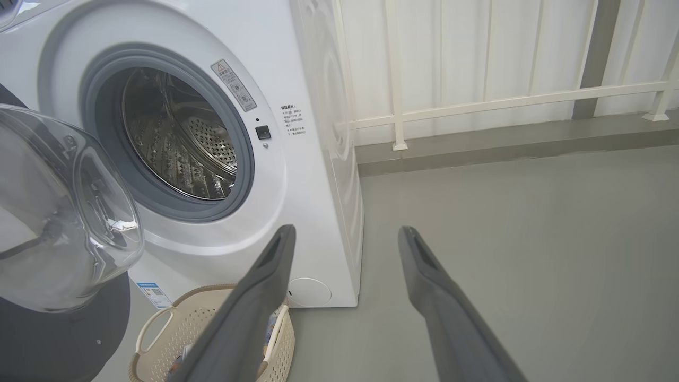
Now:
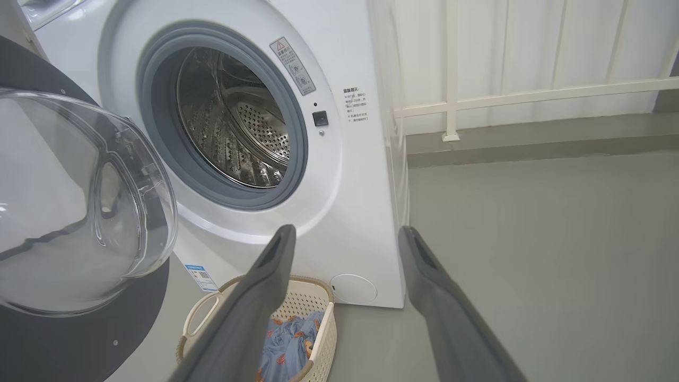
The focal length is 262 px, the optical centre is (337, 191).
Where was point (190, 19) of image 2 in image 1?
[133, 41]
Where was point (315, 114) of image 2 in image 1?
[258, 129]
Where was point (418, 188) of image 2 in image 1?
[372, 194]
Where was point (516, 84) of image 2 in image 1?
[455, 96]
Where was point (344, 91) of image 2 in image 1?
[281, 108]
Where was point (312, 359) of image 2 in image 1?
[266, 361]
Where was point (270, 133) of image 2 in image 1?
[223, 147]
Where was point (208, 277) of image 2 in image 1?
[161, 294]
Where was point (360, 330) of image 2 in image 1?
[316, 332]
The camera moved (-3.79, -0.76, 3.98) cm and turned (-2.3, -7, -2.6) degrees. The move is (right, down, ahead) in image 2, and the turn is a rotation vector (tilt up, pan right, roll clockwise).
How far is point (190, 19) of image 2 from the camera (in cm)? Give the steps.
Same point in image 1: (133, 41)
Lens distortion: too large to triangulate
Depth by eye ≈ 36.6 cm
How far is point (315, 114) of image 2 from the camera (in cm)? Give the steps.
Same point in image 1: (258, 129)
Lens distortion: small
With the camera's turn undone = (258, 129) rotated by (2.3, 7, 2.6) degrees = (294, 117)
Parallax in x = 294 − 315 = -21 px
Pixels from centre = 294 − 337 = -43 px
Depth = (focal length × move right − pixels from centre × move ahead) ÷ parallax = (262 × (-3.79) − (-43) × 3.98) ÷ (-21) = (-992.98 − (-171.14)) ÷ (-21) = -821.84 ÷ (-21) = 39.1 cm
